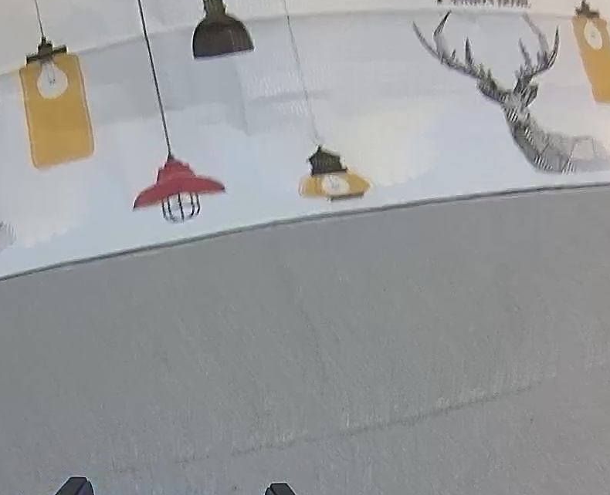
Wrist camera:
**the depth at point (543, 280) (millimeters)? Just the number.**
413

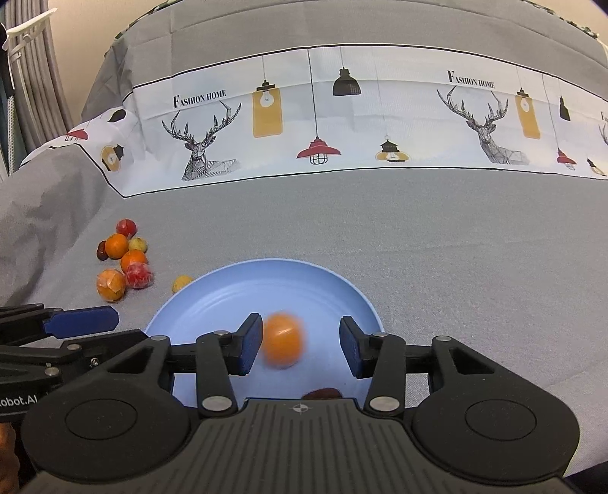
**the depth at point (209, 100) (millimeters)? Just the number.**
544

